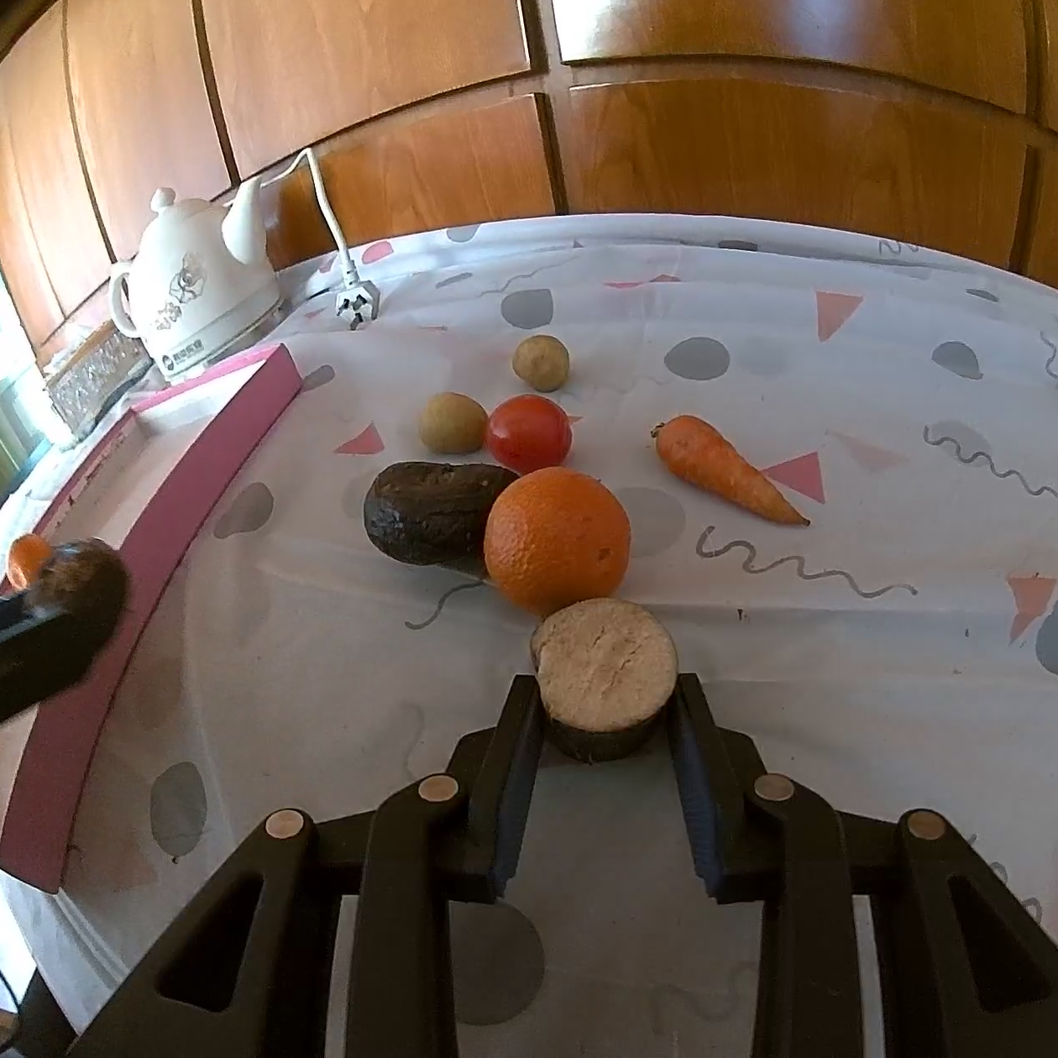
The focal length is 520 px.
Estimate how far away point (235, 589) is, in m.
0.155
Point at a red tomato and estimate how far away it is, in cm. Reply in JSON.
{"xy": [530, 431], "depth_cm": 17.2}
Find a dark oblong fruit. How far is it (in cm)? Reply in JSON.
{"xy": [436, 510], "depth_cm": 14.2}
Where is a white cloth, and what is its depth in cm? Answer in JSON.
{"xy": [868, 488], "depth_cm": 16.6}
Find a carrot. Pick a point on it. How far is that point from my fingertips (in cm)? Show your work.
Where the fingertips would meet: at (606, 693), depth ≈ 12.9 cm
Carrot: at (725, 468), depth ≈ 16.3 cm
Forward = object depth − fingertip depth = 16.3 − 12.9 = 3.4 cm
Right of the fingertips ≈ 3.9 cm
Down from the fingertips ≈ -6.3 cm
Distance = √(forward² + right² + down²) = √(3.4² + 3.9² + (-6.3)²) = 8.2 cm
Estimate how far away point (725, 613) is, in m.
0.138
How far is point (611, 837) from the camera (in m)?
0.100
